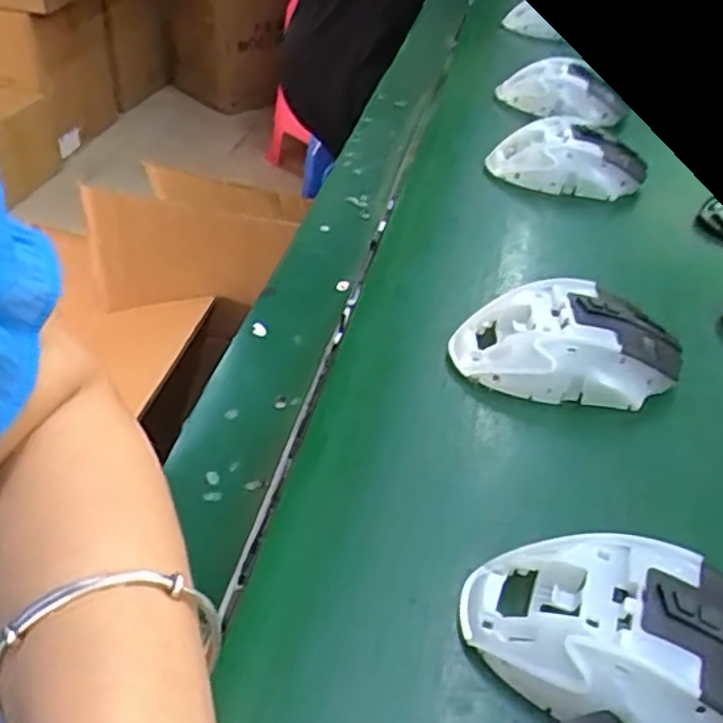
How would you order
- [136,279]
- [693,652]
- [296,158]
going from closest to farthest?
[693,652]
[136,279]
[296,158]

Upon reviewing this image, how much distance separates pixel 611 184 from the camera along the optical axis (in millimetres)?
543

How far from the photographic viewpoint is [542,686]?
249 mm

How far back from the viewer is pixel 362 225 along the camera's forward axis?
486mm

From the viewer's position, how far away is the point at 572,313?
370mm

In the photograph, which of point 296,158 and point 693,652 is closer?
point 693,652

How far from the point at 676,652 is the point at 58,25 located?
2.010 meters

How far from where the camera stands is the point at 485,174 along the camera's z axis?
0.555 meters

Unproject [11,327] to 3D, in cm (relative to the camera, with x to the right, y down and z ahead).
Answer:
(-11.0, -1.1, 23.3)

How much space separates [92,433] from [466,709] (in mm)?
160

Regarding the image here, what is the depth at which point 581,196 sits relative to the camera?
0.541 m

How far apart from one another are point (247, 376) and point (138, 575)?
0.167 meters

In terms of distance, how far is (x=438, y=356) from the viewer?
390mm

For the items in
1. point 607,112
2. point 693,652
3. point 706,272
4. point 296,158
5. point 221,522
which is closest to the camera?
point 693,652

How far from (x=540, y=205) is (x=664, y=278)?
100 mm

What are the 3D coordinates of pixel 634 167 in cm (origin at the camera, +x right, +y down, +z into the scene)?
(20.1, -14.3, 54.6)

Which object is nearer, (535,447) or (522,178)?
(535,447)

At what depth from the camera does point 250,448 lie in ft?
1.097

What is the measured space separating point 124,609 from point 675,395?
0.288 metres

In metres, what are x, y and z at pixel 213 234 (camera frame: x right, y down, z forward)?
(-0.164, -0.140, 0.821)

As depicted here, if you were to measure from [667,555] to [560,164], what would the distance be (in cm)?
34.7

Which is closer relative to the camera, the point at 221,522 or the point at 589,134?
the point at 221,522

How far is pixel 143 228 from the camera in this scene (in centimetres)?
86.8
